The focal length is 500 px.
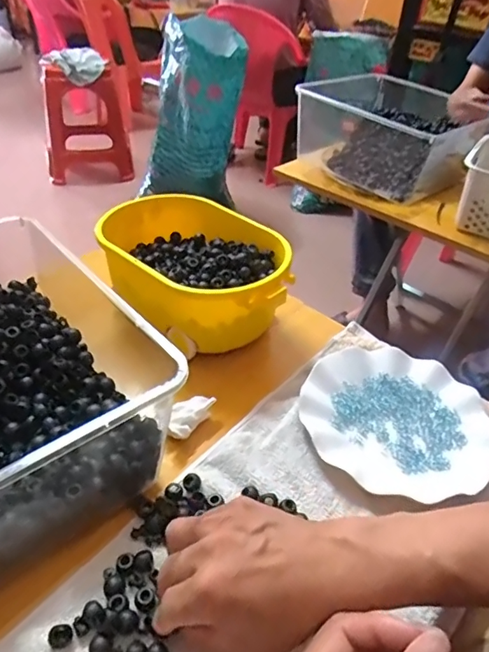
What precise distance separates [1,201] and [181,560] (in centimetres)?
209.9

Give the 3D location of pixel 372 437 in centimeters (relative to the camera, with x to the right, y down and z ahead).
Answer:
(12.4, 10.9, 48.2)

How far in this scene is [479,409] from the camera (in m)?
0.502

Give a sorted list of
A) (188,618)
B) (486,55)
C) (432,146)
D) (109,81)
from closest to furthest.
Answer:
(188,618)
(432,146)
(486,55)
(109,81)

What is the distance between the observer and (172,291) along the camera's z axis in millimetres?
501

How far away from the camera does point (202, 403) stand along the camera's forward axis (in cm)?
48.2

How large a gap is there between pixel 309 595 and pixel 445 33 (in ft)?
5.937

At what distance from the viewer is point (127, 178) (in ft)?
6.996

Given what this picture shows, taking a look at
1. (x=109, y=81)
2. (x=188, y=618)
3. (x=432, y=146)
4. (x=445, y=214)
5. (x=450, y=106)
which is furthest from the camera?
(x=109, y=81)

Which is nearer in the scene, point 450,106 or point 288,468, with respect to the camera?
point 288,468

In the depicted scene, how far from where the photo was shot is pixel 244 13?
1.712 m

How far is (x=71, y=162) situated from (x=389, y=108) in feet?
4.899

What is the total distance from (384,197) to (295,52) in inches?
47.38

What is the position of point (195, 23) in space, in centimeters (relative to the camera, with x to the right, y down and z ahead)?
(-15.8, -97.2, 159.0)

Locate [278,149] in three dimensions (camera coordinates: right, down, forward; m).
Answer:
(0.146, -0.756, 2.127)

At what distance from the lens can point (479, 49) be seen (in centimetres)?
151.7

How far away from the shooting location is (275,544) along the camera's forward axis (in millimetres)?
308

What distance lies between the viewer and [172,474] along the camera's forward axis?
453 millimetres

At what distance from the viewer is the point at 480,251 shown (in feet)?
2.658

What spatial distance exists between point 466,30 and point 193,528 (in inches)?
68.62

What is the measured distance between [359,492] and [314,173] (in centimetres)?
70.0

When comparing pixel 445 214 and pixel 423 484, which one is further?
pixel 445 214

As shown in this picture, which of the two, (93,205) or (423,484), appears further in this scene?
(93,205)
